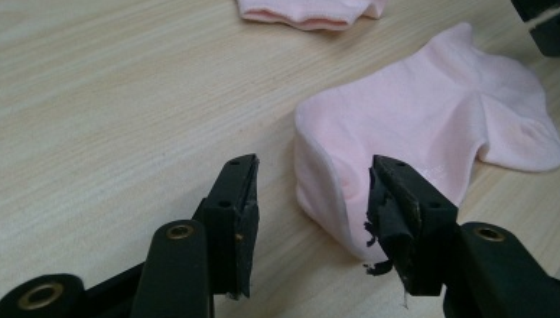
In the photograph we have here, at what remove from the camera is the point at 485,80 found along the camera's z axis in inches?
7.13

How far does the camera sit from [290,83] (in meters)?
0.16

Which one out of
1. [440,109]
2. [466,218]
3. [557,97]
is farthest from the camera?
[557,97]

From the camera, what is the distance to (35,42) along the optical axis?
0.480 ft

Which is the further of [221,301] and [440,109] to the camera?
[440,109]

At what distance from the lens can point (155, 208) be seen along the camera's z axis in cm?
12.1

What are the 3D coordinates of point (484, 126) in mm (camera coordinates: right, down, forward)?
(106, -17, 159)

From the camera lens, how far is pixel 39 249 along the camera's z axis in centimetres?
10.8

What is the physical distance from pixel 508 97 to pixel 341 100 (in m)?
0.11

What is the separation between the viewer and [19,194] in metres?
0.12

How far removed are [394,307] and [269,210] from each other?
61mm

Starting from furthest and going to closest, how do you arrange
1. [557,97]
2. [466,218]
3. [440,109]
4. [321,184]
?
[557,97], [440,109], [466,218], [321,184]

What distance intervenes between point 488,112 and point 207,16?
162mm

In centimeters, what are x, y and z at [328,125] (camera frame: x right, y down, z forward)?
(2.2, -1.5, 14.0)

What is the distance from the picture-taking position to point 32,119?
129 mm

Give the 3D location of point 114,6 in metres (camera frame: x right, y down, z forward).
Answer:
(-0.085, -0.079, 0.165)

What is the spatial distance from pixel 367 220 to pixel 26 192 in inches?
4.99

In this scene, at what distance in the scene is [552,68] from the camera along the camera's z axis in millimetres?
206

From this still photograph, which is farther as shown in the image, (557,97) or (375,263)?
(557,97)

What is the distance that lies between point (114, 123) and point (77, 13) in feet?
0.23

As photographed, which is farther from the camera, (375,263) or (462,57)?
(462,57)

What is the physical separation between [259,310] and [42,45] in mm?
151

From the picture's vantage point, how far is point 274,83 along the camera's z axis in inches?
6.26
